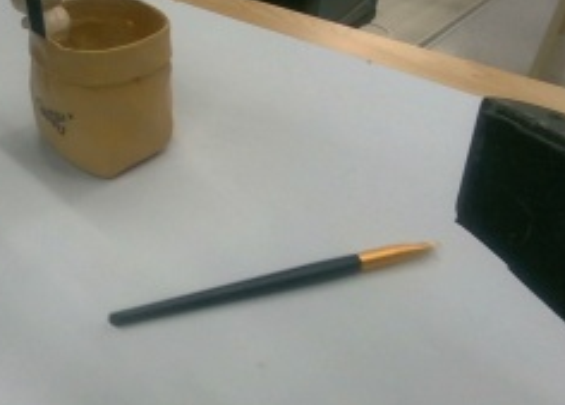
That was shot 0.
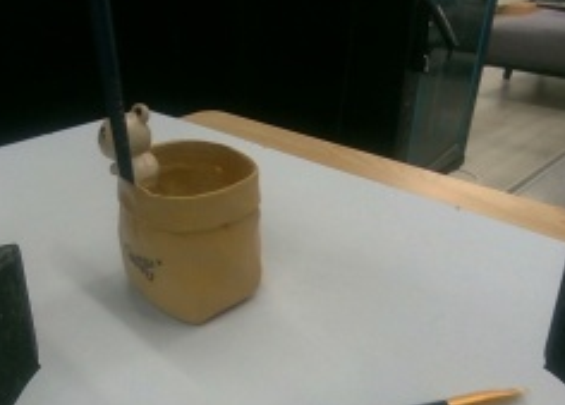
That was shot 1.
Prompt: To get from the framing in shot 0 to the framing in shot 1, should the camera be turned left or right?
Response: left

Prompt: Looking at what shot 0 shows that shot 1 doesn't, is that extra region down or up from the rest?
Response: down

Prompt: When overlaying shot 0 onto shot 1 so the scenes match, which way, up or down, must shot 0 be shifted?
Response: down

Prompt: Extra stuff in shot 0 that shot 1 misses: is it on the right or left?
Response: right

